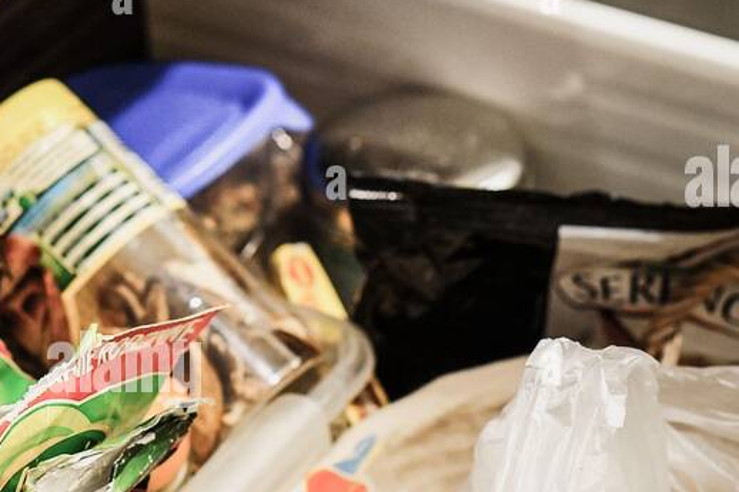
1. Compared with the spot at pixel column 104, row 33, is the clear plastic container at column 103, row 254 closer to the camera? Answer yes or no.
yes
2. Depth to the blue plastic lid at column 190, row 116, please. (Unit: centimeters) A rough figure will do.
137 cm, roughly.
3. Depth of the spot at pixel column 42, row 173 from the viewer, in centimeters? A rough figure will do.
Around 128 cm.
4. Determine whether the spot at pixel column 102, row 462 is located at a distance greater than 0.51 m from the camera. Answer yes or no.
yes
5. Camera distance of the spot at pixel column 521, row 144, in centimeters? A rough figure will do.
135 cm from the camera.
